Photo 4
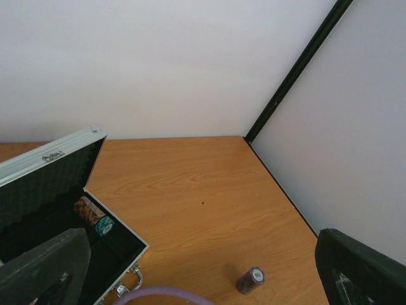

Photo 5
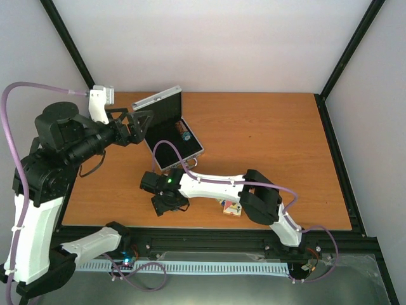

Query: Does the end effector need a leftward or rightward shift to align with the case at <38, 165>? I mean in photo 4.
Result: Left, that's it.
